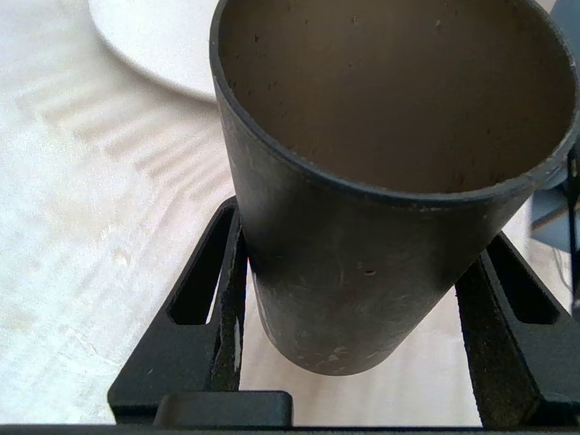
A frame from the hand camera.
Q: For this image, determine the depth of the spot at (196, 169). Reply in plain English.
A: Roughly 24.8 cm.
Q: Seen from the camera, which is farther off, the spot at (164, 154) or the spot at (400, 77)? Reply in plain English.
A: Probably the spot at (164, 154).
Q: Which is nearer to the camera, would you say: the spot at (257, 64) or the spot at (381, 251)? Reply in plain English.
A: The spot at (381, 251), it seems.
